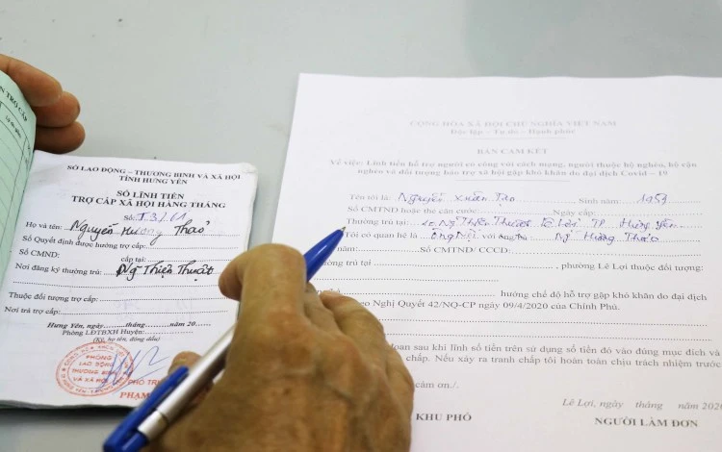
Roughly how long would you say the red official stamp located at x=94, y=369 is, in centimetres? Just the number. Answer: 3.4
